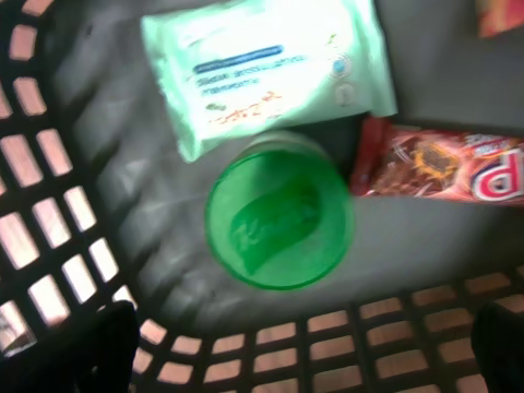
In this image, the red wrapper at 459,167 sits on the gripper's right.
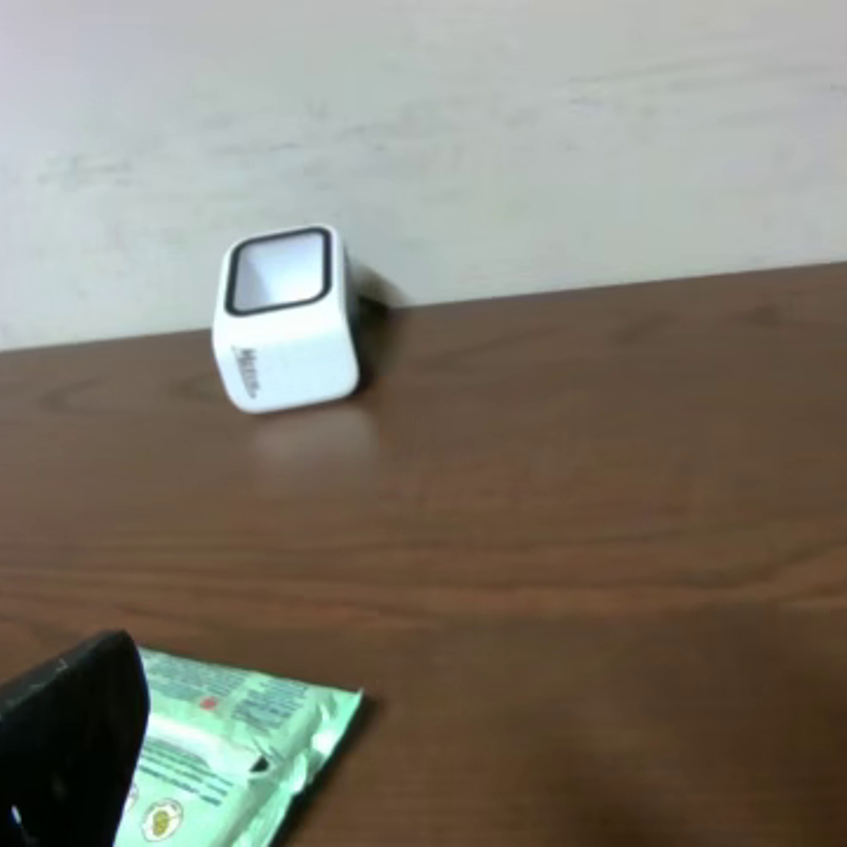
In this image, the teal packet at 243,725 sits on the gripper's left.
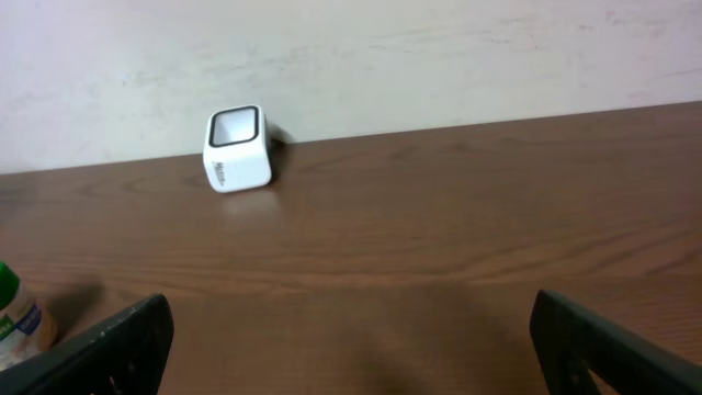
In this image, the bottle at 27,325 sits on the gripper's left.
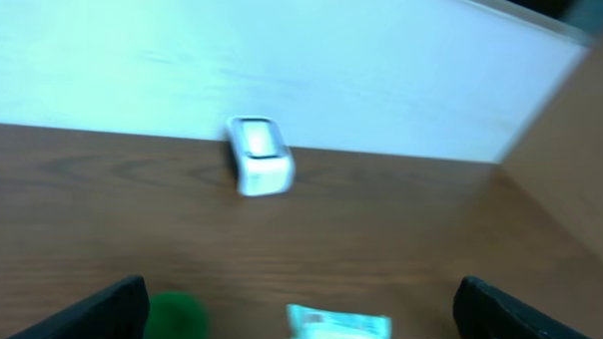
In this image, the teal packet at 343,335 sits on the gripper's right.
